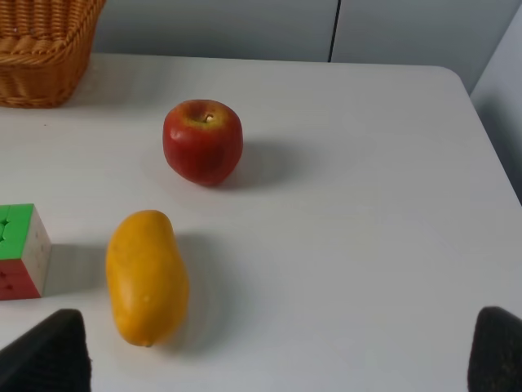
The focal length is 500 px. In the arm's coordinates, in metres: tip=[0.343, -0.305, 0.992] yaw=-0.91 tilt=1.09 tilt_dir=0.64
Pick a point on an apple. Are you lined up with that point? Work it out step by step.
Apple: pixel (202, 140)
Going straight down, the gripper lands: below the picture
Gap right in the picture ≈ -0.039 m
Gap up in the picture ≈ 0.275 m
Picture right, in the arm's axes = (cos(yaw), sin(yaw)) = (cos(-0.91), sin(-0.91)) = (0.614, -0.790)
Picture up, in the arm's axes = (-sin(yaw), cos(yaw)) = (0.790, 0.614)
Move = gap right × picture right + gap up × picture up = -0.039 × (0.614, -0.790) + 0.275 × (0.790, 0.614) = (0.193, 0.200) m
New position = tip + move = (0.343, -0.305) + (0.193, 0.200) = (0.536, -0.105) m
Distance to move = √(0.193² + 0.200²) = 0.278 m
Lined up (within 0.02 m)? 0.278 ≥ 0.02, so no
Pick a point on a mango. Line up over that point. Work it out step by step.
Mango: pixel (147, 276)
Going straight down, the gripper lands: below the picture
Gap right in the picture ≈ -0.070 m
Gap up in the picture ≈ 0.132 m
Picture right, in the arm's axes = (cos(yaw), sin(yaw)) = (cos(-0.91), sin(-0.91)) = (0.614, -0.790)
Picture up, in the arm's axes = (-sin(yaw), cos(yaw)) = (0.790, 0.614)
Move = gap right × picture right + gap up × picture up = -0.070 × (0.614, -0.790) + 0.132 × (0.790, 0.614) = (0.061, 0.136) m
New position = tip + move = (0.343, -0.305) + (0.061, 0.136) = (0.404, -0.169) m
Distance to move = √(0.061² + 0.136²) = 0.149 m
Lined up to begin with (within 0.02 m)? 0.149 ≥ 0.02, so no
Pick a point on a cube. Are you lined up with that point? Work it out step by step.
Cube: pixel (19, 250)
Going straight down, the gripper lands: below the picture
Gap right in the picture ≈ -0.165 m
Gap up in the picture ≈ 0.155 m
Picture right, in the arm's axes = (cos(yaw), sin(yaw)) = (cos(-0.91), sin(-0.91)) = (0.614, -0.790)
Picture up, in the arm's axes = (-sin(yaw), cos(yaw)) = (0.790, 0.614)
Move = gap right × picture right + gap up × picture up = -0.165 × (0.614, -0.790) + 0.155 × (0.790, 0.614) = (0.021, 0.226) m
New position = tip + move = (0.343, -0.305) + (0.021, 0.226) = (0.364, -0.079) m
Distance to move = √(0.021² + 0.226²) = 0.227 m
Lined up (within 0.02 m)? 0.227 ≥ 0.02, so no
